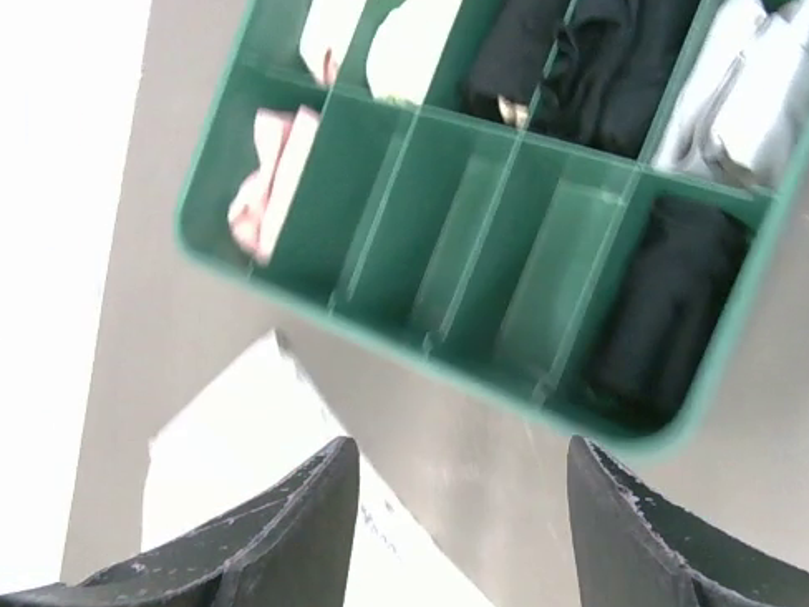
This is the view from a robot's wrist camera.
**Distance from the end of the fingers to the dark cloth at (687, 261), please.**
Approx. 188 millimeters.

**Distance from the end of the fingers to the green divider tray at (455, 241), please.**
Approx. 258 millimeters.

